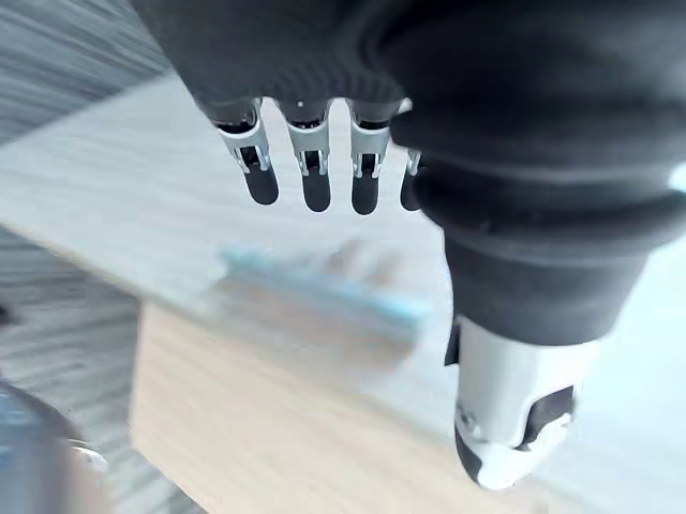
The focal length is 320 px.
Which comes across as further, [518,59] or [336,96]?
[336,96]

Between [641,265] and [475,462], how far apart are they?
0.367 ft

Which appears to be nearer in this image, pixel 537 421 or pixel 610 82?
pixel 610 82

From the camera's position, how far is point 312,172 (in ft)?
0.572

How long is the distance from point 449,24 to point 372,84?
0.83 inches

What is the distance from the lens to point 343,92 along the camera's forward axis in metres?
0.062

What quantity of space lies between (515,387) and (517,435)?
0.045 m

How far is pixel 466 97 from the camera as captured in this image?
0.044m

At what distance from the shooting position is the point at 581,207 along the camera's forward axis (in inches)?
1.93

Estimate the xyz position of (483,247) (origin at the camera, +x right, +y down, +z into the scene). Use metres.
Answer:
(0.023, -0.003, 0.058)

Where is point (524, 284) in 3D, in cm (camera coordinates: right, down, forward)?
(3.4, 0.4, 6.5)

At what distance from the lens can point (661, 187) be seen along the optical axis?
0.155ft

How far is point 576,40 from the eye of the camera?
0.099 feet

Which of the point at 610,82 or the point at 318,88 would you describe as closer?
the point at 610,82

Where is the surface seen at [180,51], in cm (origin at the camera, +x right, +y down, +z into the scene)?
(-2.7, -3.4, 5.2)

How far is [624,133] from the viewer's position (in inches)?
1.49

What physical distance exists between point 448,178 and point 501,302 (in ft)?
0.099

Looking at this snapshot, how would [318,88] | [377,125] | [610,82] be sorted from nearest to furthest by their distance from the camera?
1. [610,82]
2. [318,88]
3. [377,125]

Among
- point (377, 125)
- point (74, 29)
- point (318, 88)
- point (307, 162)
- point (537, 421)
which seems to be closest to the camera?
point (318, 88)

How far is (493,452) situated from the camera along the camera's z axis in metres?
0.128

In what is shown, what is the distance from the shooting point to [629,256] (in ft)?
0.172
